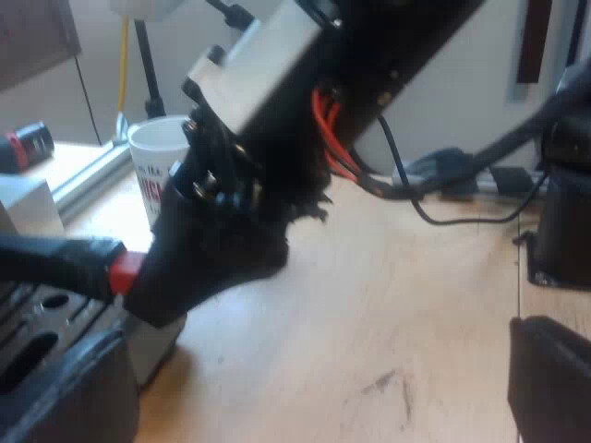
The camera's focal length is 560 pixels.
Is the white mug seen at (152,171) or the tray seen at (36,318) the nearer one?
The tray
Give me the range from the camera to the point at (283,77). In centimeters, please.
About 19.8 cm
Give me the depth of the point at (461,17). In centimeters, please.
About 20.3 cm
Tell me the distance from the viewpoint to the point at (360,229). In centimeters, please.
About 56.3 cm
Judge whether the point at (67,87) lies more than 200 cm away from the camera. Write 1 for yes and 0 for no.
0
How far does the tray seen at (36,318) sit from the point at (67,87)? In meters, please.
About 1.047 m
